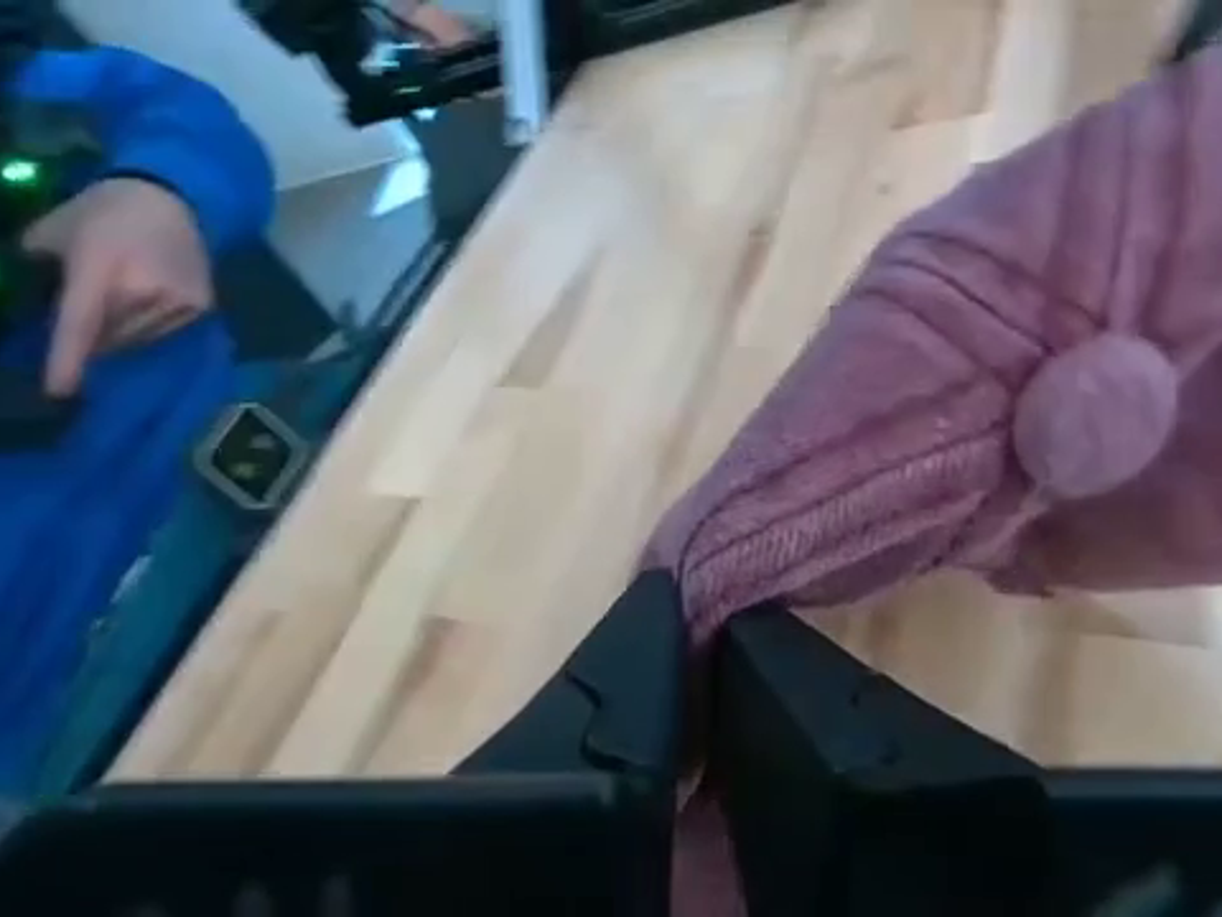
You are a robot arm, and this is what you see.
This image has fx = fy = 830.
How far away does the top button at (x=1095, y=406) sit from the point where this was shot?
around 8.9 centimeters
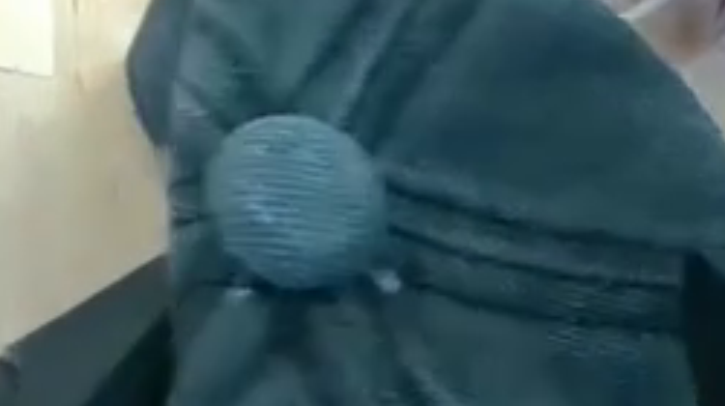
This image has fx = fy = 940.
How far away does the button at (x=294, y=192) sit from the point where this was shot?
around 8.8 centimeters
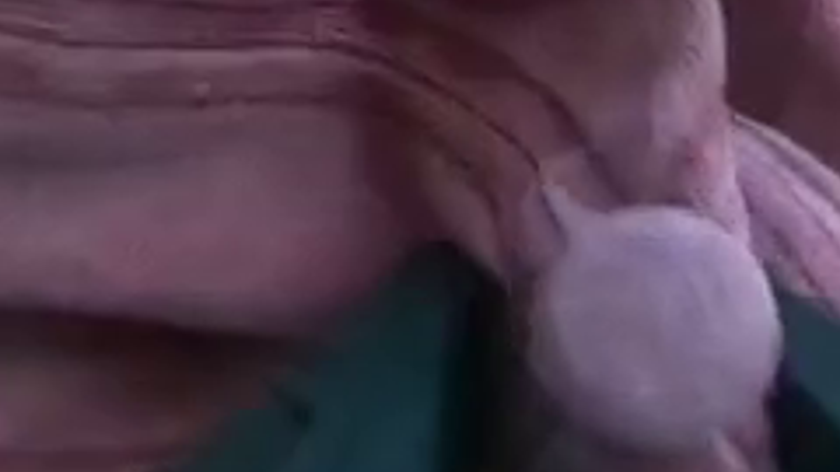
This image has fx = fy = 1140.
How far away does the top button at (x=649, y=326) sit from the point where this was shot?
around 7.6 centimeters
